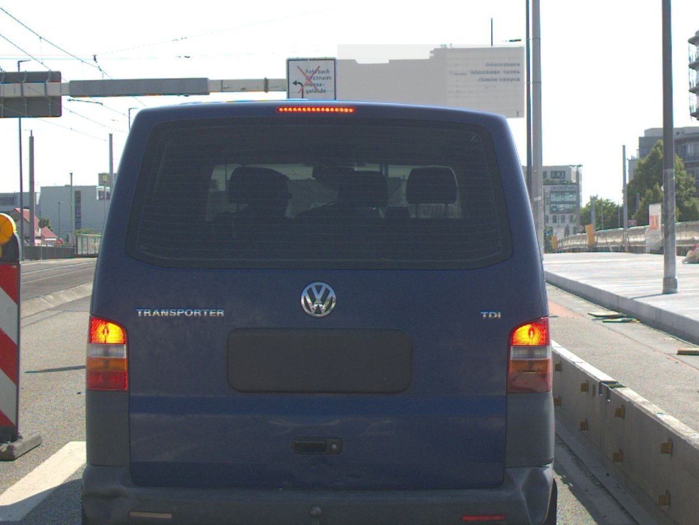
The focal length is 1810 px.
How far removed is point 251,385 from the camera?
22.1ft

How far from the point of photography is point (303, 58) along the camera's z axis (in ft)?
258

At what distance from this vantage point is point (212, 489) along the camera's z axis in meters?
6.72

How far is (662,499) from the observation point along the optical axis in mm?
8967

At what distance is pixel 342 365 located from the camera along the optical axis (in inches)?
265

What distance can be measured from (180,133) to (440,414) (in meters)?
1.41

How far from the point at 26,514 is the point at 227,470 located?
9.78 feet

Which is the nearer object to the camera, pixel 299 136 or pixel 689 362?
pixel 299 136

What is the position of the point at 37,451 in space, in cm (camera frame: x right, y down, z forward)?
(-193, 116, 1125)

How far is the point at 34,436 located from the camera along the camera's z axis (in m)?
11.3

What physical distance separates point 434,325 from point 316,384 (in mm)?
494

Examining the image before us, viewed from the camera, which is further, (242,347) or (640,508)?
(640,508)

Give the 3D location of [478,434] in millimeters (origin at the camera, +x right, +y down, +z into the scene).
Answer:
(474, 628, 6626)

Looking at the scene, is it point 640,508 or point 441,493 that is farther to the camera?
point 640,508

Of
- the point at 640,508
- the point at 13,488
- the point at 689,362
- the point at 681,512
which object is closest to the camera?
the point at 681,512

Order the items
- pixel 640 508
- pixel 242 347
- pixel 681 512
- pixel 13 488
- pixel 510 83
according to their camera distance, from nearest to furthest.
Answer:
pixel 242 347, pixel 681 512, pixel 640 508, pixel 13 488, pixel 510 83

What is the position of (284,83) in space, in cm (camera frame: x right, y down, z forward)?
(-283, -773, 7891)

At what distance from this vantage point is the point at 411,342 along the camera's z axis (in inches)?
261

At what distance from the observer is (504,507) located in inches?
262

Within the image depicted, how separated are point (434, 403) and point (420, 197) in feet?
2.52

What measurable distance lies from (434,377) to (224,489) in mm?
878

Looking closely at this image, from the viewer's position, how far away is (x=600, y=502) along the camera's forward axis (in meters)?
9.72

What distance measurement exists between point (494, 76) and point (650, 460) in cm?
6971
